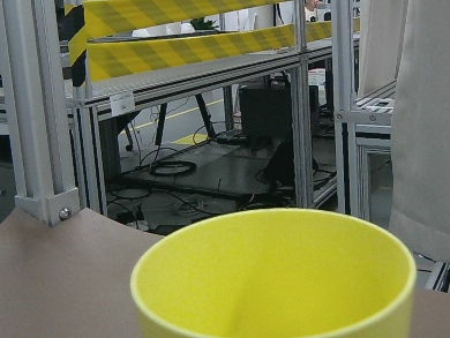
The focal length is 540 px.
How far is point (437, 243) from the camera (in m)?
0.880
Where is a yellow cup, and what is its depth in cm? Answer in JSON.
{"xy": [262, 288], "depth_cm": 16.1}
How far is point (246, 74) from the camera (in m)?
1.845
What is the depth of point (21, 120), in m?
0.373
